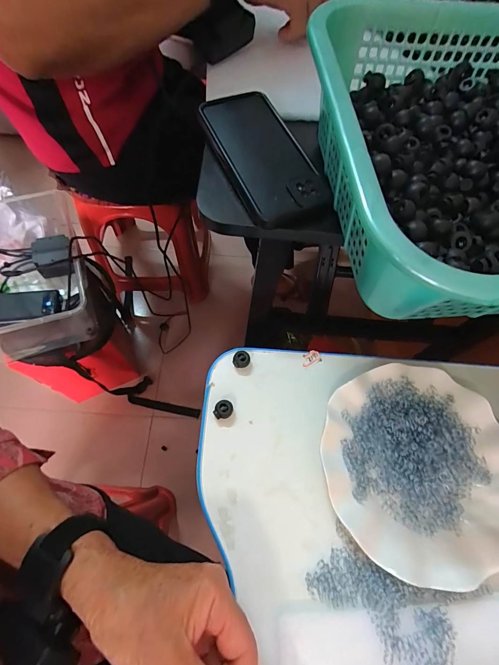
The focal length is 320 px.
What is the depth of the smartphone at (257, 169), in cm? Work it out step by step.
Opposite edges: (226, 97), (300, 222)
Actual size across the view: about 14.2 cm
Apparent size = sqrt((300 - 226)^2 + (222 - 97)^2) = 145 px
Depth = focal length * actual size / apparent size = 320 * 14.2 / 145 = 31.3 cm
